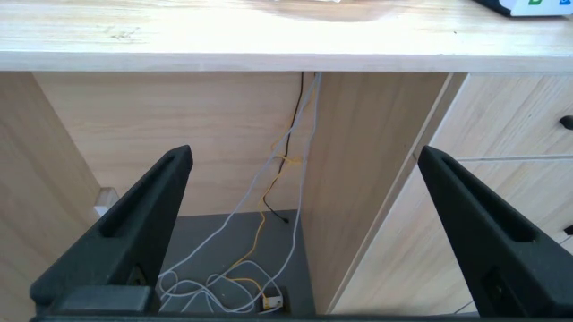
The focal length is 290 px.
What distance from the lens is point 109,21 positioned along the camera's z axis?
0.883ft

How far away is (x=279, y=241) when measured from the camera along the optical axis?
115.4cm

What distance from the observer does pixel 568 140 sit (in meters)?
0.417

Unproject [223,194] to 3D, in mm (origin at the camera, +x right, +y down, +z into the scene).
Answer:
(-233, 103, 1128)

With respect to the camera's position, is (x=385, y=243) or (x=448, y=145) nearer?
(x=448, y=145)

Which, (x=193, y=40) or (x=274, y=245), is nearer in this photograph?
(x=193, y=40)

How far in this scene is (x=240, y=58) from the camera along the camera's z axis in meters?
0.265

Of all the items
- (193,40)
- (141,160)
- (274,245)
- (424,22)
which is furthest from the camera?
(274,245)

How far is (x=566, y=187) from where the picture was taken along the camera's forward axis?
0.487 m

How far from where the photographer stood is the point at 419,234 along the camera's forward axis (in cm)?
53.4

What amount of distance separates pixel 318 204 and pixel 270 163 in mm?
229

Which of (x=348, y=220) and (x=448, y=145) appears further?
(x=348, y=220)

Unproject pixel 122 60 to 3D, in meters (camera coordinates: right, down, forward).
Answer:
(-0.140, -0.093, 0.253)

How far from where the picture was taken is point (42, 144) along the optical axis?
74.9 cm

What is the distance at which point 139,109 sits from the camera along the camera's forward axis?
32.22 inches

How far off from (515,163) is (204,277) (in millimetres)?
973

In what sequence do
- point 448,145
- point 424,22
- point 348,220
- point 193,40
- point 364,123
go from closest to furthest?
point 193,40, point 424,22, point 448,145, point 364,123, point 348,220

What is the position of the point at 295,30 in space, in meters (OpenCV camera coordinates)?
(0.012, -0.135, 0.288)

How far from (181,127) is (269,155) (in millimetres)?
293

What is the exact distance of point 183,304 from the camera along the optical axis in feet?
3.298

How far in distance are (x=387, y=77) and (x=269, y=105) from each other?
0.449 meters

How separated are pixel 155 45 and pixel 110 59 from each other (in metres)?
0.040

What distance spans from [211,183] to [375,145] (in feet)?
2.357
